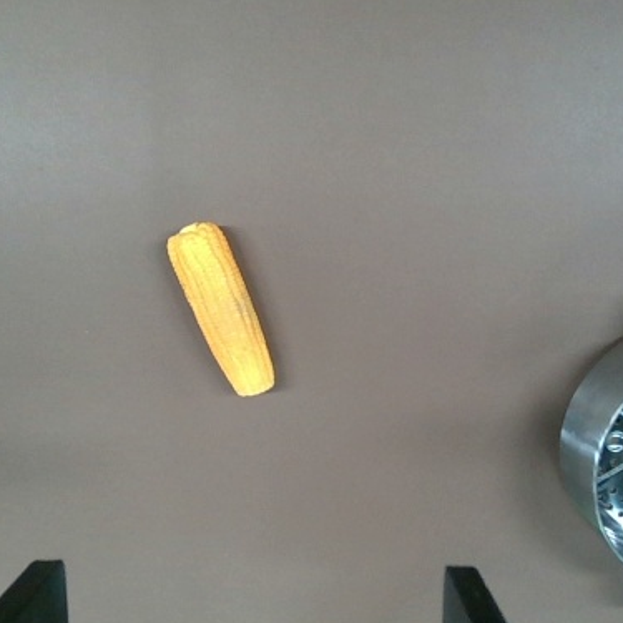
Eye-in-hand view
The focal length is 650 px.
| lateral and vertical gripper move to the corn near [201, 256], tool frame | left: 2.7 in / up: 3.6 in |
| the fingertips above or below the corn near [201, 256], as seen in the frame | below |
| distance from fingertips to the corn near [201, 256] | 15.5 in |
